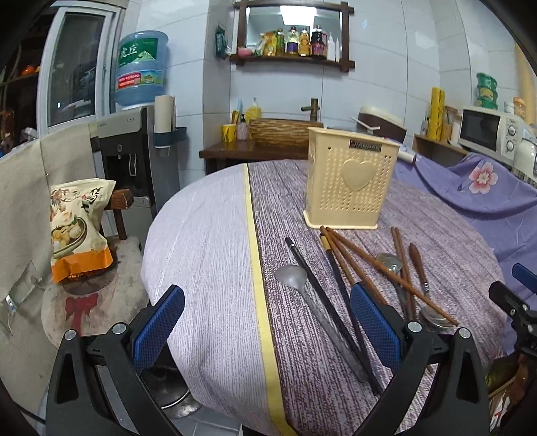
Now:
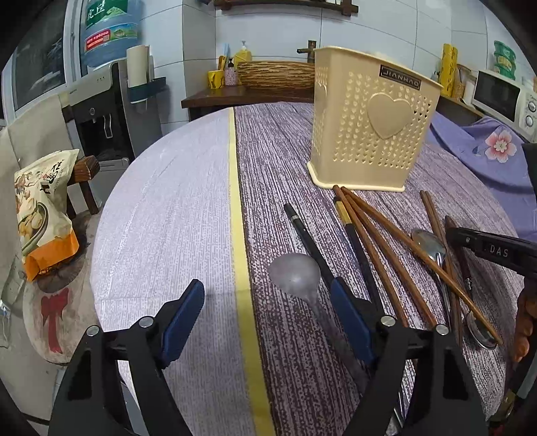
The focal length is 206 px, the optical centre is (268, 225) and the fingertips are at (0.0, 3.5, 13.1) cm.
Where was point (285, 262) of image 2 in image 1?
[285, 269]
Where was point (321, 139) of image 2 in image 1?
[311, 194]
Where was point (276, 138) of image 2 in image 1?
[281, 192]
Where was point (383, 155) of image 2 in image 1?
[356, 202]
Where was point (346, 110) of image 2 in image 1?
[327, 174]
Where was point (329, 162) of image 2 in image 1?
[317, 210]
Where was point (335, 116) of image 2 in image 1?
[319, 178]
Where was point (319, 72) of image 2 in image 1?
[310, 146]
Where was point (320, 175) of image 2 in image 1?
[311, 219]
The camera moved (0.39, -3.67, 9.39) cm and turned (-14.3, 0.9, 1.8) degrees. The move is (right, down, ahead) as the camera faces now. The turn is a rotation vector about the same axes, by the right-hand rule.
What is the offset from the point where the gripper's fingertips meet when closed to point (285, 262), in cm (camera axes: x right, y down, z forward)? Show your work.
Match in image 1: (285, 269)
Lens distortion: small
Without the rotation = (285, 269) rotated by (14.3, -0.9, -1.8) degrees = (282, 216)
Shift in y = 216 - 262 = -46 px
Pixels from centre = 216 - 225 = -9 px
Depth = (focal length * move down - pixels from centre * move ahead) / shift = (206 * (-3.67) - (-9) * 9.39) / (-46) = (-756.02 - (-84.51)) / (-46) = -671.51 / (-46) = 14.6 cm
Right of the camera = (x - centre x) * depth / focal length = (285 - 268) * 14.6 / 206 = 1.2 cm
Down from the camera = (y - centre y) * depth / focal length = (262 - 225) * 14.6 / 206 = 2.6 cm
Offset = (right, down, depth) - fingertips = (1.2, 2.6, 14.6) - (0.0, 3.5, 13.1) = (1.2, -0.9, 1.5) cm
Between the fingers? no
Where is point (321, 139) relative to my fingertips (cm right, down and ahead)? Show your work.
Match in image 1: (311, 194)
Lens distortion: too large to triangulate
Estimated depth ~ 19.7 cm
Right of the camera ~ 5.5 cm
Down from the camera ~ -9.0 cm
Offset = (right, down, depth) - fingertips = (5.5, -9.0, 19.7) - (0.0, 3.5, 13.1) = (5.5, -12.5, 6.6) cm
Between the fingers? no
